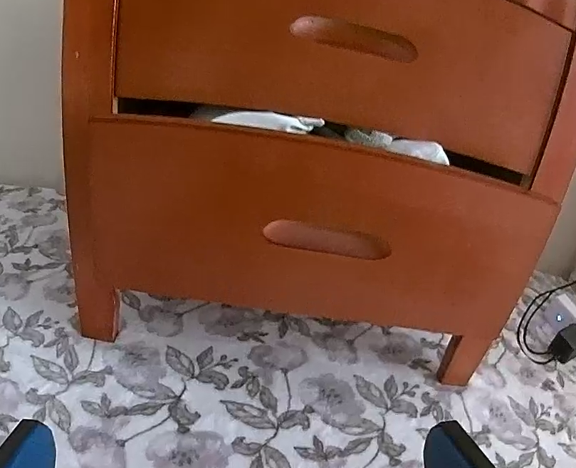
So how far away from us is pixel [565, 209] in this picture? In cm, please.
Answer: Approximately 78 cm.
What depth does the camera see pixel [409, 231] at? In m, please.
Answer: Approximately 0.33 m.
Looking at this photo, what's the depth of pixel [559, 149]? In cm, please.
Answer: Approximately 35 cm.
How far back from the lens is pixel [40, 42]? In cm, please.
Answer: Approximately 63 cm.
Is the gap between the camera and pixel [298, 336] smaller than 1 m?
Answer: Yes.
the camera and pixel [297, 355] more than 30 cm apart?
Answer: Yes.
